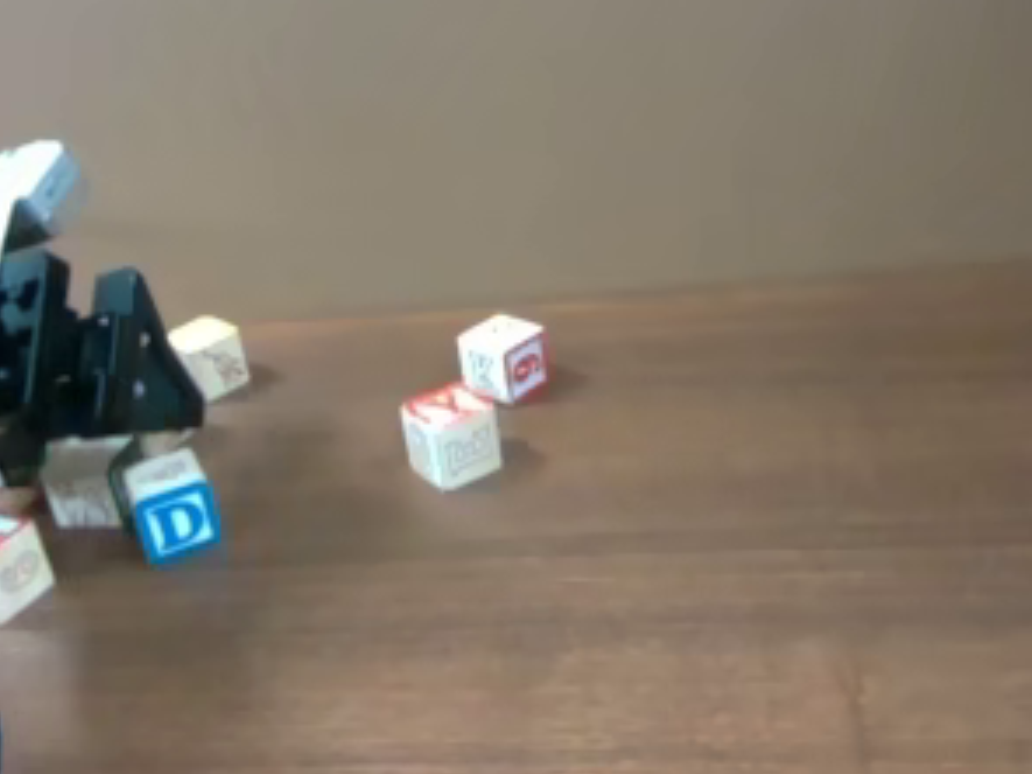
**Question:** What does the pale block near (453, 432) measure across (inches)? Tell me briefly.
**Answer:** About 1.5 inches across.

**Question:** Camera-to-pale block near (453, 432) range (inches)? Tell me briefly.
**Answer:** 18.3 inches from the camera.

